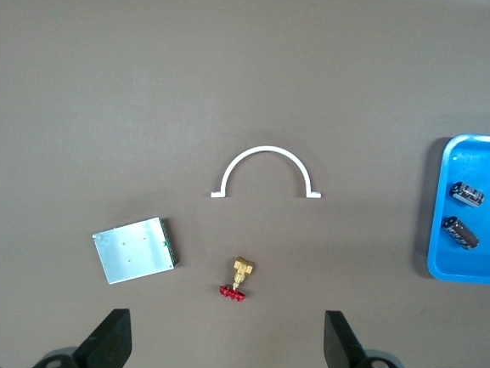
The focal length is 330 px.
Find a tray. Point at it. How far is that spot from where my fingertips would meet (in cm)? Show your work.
Where the fingertips would meet: pixel (227, 328), depth ≈ 16.4 cm
Tray: pixel (481, 161), depth ≈ 59.4 cm
Ahead = object depth − fingertip depth = 59.4 − 16.4 = 43.0 cm
Right of the fingertips ≈ 43.6 cm
Down from the fingertips ≈ -13.9 cm
Straight-line distance = √(ahead² + right² + down²) = √(43.0² + 43.6² + (-13.9)²) = 62.8 cm
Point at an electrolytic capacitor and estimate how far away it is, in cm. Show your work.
Pixel: (453, 226)
Opposite edges: (446, 219), (474, 247)
Apparent size = √((474 − 446)² + (247 − 219)²) = 40 px
Actual size ≈ 6.6 cm
Distance = focal length × actual size ÷ apparent size = 330 × 6.6 ÷ 40 = 54.5 cm
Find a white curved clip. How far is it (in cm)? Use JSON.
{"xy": [267, 149], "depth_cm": 58.4}
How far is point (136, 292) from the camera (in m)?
0.652
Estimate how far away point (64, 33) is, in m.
0.590
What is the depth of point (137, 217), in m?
0.631
